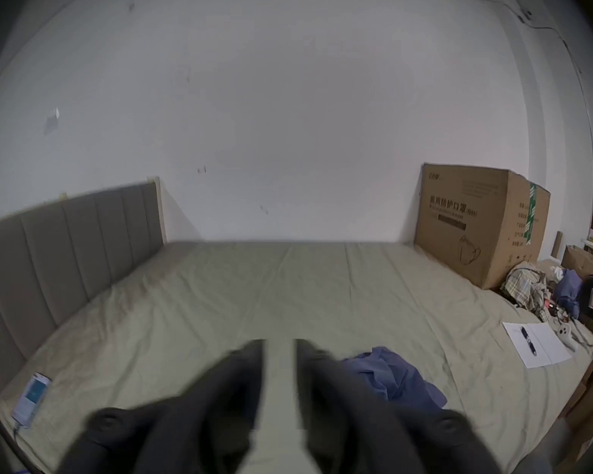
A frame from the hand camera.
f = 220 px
Operator: what depth is point (198,363) at
(Unit: m) No need to be exact. Just the number.
Robot: 0.35
Operator: Check if point (286,365) is closer to camera than point (327,236). True or false?
Robot: True.
Operator: From the camera, how far is point (115,396), in m? No need to be exact. Just the number.
Robot: 0.22
Operator: Estimate the distance between the camera and point (191,235). (Unit: m) No need to be exact. Just the number.
Robot: 1.13
Operator: the depth at point (297,224), in m? No need to be exact. Just the number.
Robot: 1.16
